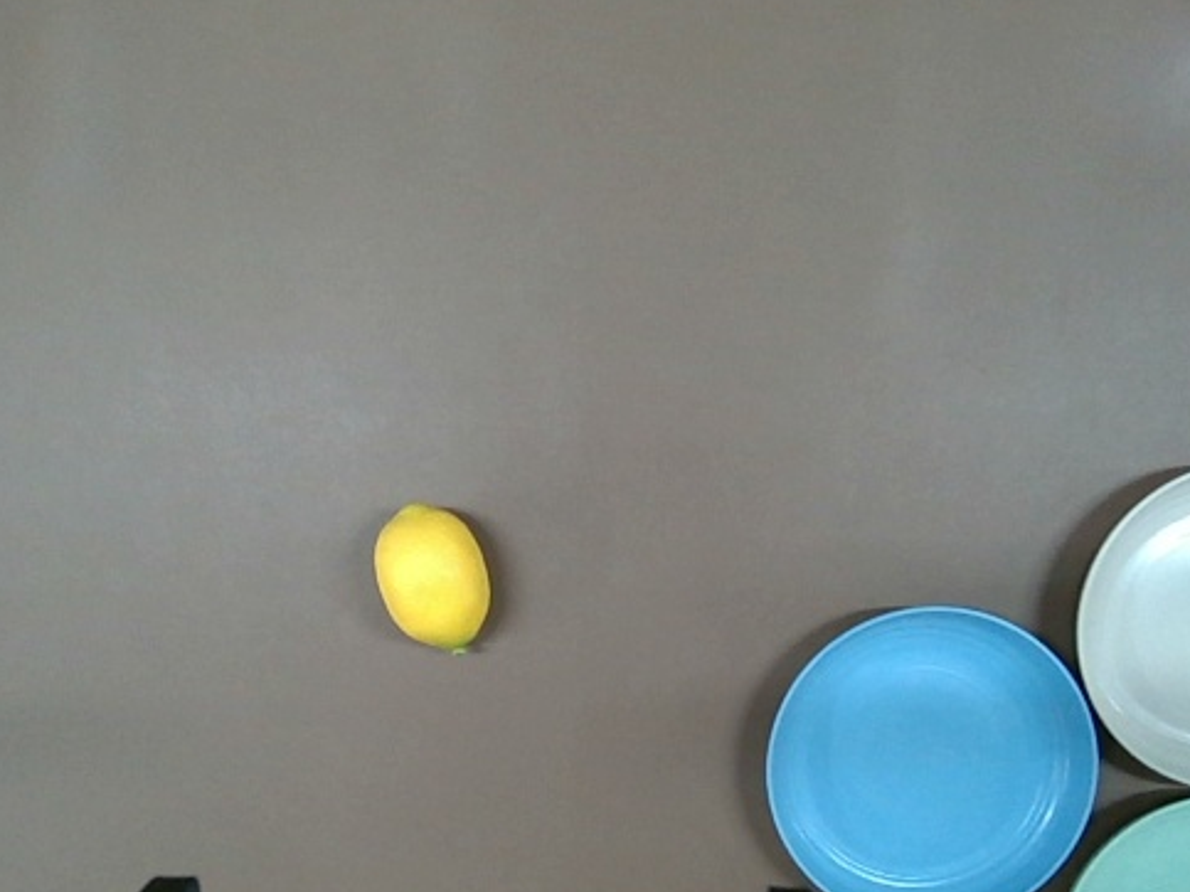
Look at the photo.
Which would need the larger protective sleeve, the yellow lemon or the blue plate at (935,767)?
The blue plate
If you rescaled a life-size picture of the yellow lemon to the real size of the blue plate at (935,767), would it get smaller?
No
Moving the blue plate at (935,767) the greatest distance sideways to touch a side border, which border, left or right, would it touch?
Left
